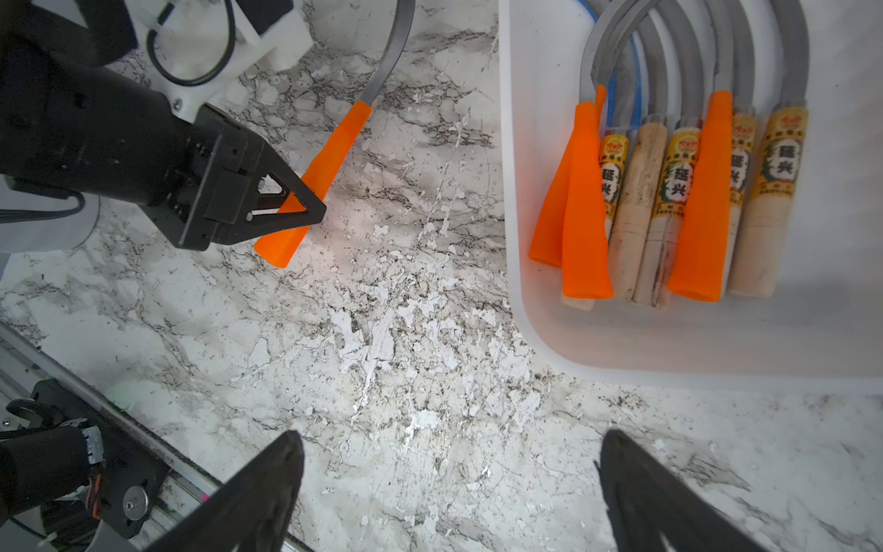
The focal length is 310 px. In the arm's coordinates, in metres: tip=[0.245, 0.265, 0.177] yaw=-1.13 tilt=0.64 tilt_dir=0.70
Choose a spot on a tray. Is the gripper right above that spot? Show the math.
Tray: at (513, 215)
Going straight down, the gripper lands at: (482, 370)
Error right in the image ≈ 0.025 m
Error up in the image ≈ 0.101 m
Image right, in the arm's axes = (cos(yaw), sin(yaw)) = (cos(-1.13), sin(-1.13)) = (0.427, -0.904)
Image up, in the arm's axes = (-sin(yaw), cos(yaw)) = (0.904, 0.427)
Move = error right × image right + error up × image up = 0.025 × (0.427, -0.904) + 0.101 × (0.904, 0.427) = (0.102, 0.021) m
Goal = tip + move = (0.245, 0.265) + (0.102, 0.021) = (0.347, 0.286) m
Length of the move = √(0.102² + 0.021²) = 0.104 m
Lined up (within 0.02 m)? 0.104 ≥ 0.02, so no
